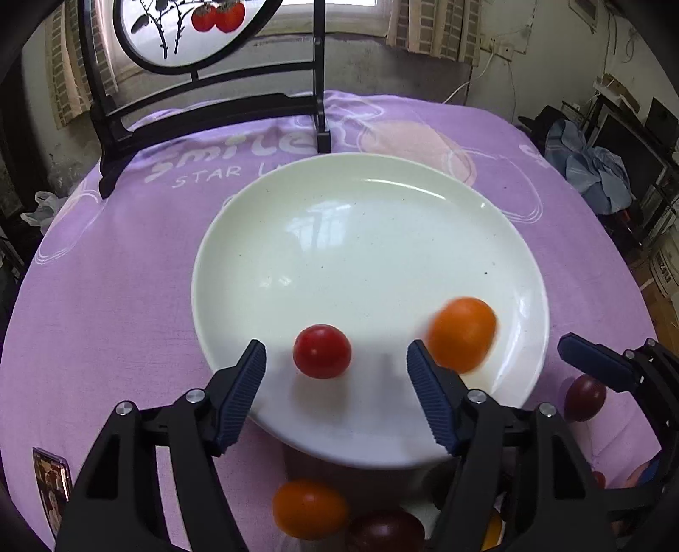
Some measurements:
Operator: If the picture were reflected across its vertical centre line, is the small red tomato at (321, 351) then to the left or right of the big orange at (461, 334)?
Robot: Right.
Operator: Should the operator aim the camera further left or right to frame the dark framed screen stand at (223, 114) in the middle?
Robot: Left.
Operator: If the left and right halves of the photo were swapped, would the part of the dark framed screen stand at (223, 114) end up in the left half?
Robot: No.
Operator: If this photo were flipped left-to-right, on which side would the big orange at (461, 334) appear, left or right?
Robot: Left.
